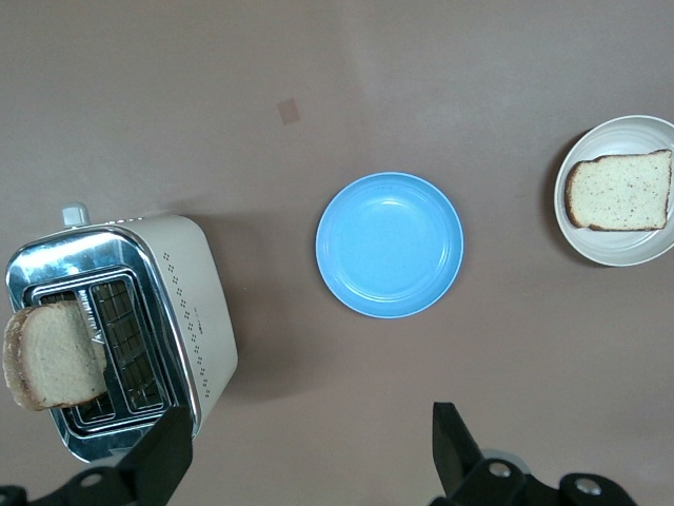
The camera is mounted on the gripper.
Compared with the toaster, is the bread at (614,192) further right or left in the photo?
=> right
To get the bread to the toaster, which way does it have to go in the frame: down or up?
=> down
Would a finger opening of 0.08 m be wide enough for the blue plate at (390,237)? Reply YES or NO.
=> NO
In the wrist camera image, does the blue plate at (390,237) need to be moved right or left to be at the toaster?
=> left
